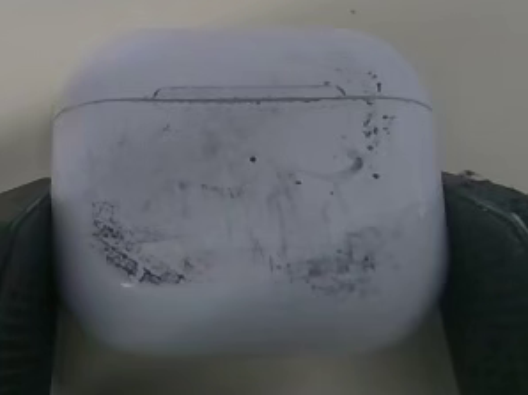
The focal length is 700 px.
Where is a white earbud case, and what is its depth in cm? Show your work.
Pixel: (245, 188)
Edge pixels: (51, 195), (439, 187)
Apparent span = √((439 - 51)² + (195 - 187)²) = 388 px
True span ≈ 4.8 cm
Distance from the camera = focal length × true span / apparent span = 700 × 4.8 / 388 = 8.7 cm
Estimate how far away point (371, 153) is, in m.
0.08
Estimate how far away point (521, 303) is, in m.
0.07
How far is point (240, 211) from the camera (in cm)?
8.2
